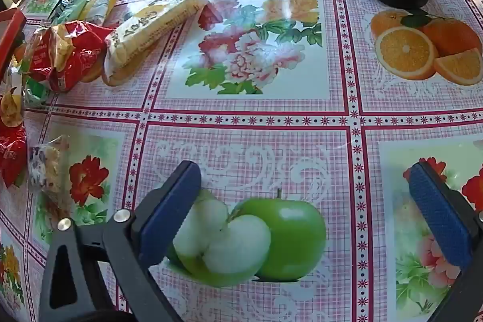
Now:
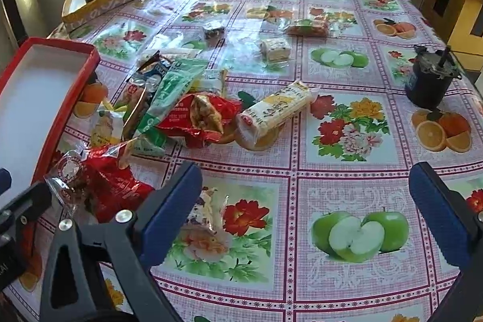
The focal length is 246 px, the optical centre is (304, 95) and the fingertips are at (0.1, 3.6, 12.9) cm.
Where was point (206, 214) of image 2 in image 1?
[47, 173]
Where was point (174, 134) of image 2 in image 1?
[40, 78]
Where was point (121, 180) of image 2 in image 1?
[3, 139]
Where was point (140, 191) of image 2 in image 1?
[15, 148]
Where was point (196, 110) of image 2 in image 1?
[53, 45]
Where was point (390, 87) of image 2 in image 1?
out of view
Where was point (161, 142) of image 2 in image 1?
[41, 90]
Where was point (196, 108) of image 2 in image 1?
[53, 43]
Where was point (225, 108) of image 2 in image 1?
[90, 36]
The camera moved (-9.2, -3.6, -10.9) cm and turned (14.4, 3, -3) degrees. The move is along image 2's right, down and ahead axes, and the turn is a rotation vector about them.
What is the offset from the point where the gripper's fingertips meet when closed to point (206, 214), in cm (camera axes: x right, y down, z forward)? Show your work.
Match in image 1: (47, 173)
Lens distortion: too large to triangulate
Estimated depth ≈ 17.3 cm
Right of the camera ≈ -8.1 cm
Down from the camera ≈ 9.7 cm
Offset = (right, down, depth) − fingertips = (-8.1, 9.7, 17.3) − (0.1, 3.6, 12.9) = (-8.2, 6.1, 4.4) cm
Between the fingers? no
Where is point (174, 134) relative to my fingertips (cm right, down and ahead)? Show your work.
Match in image 1: (40, 78)
Lens distortion: too large to triangulate
Estimated depth ≈ 20.4 cm
Right of the camera ≈ -12.0 cm
Down from the camera ≈ 3.6 cm
Offset = (right, down, depth) − fingertips = (-12.0, 3.6, 20.4) − (0.1, 3.6, 12.9) = (-12.1, 0.0, 7.5) cm
Between the fingers? no
